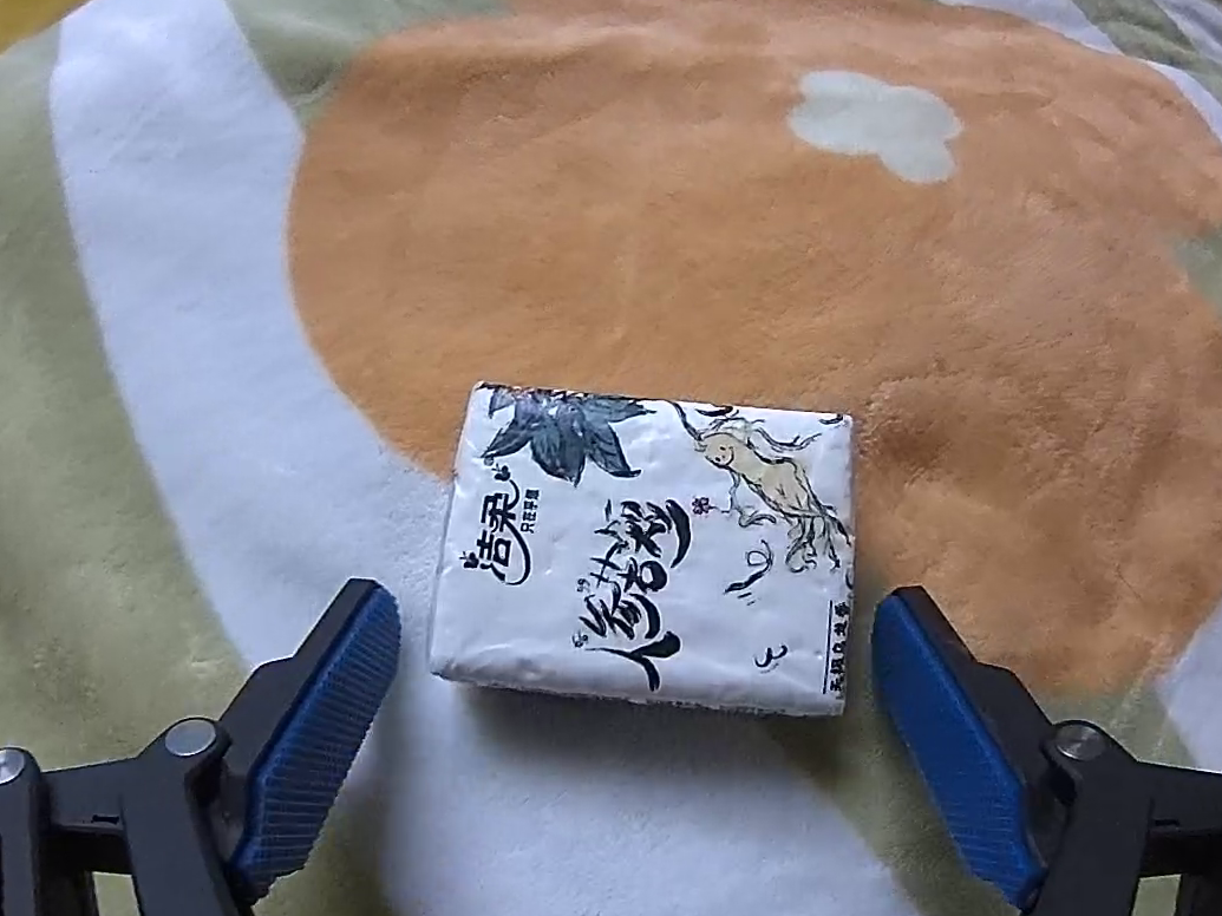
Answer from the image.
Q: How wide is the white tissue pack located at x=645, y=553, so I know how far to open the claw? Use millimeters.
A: Something like 61 millimeters.
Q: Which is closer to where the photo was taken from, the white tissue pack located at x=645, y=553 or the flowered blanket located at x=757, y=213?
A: The white tissue pack is the nearer one.
